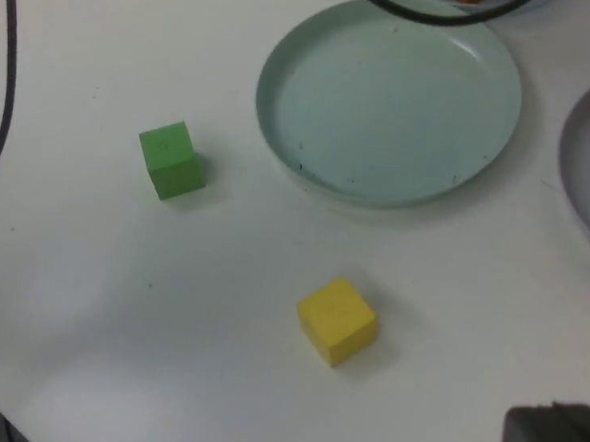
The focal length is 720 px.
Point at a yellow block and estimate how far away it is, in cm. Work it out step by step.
Position in the image: (334, 311)
Edges: (318, 291), (358, 351)
Span in pixels = √((358 - 318)² + (351 - 291)²) = 72 px
True span ≈ 4.5 cm
Distance = focal length · true span / span in pixels = 720 · 4.5 / 72 = 45.0 cm
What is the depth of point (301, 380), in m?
0.45
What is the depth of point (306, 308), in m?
0.44
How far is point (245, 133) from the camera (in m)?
0.55
